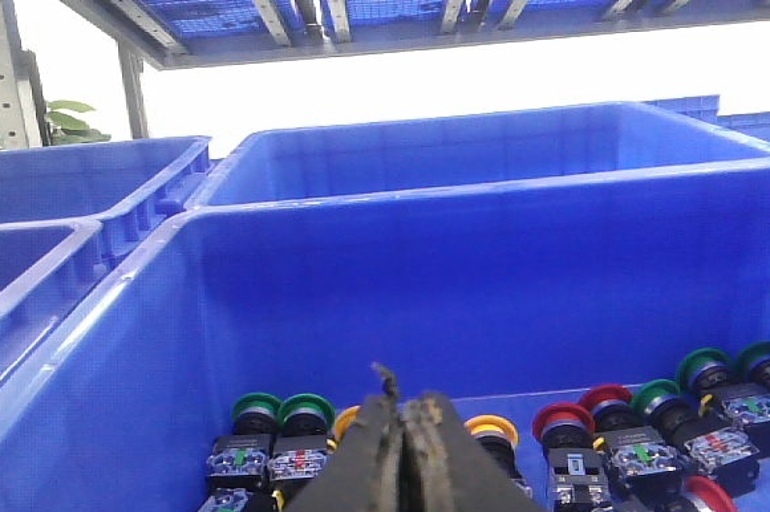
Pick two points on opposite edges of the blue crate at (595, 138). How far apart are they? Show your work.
Actual size ≈ 42.3 cm
Opposite edges: (214, 171), (720, 129)
Size in pixels = √((720 - 214)² + (171 - 129)²) = 508 px
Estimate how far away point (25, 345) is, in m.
0.300
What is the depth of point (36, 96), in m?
1.143
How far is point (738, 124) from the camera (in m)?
1.840
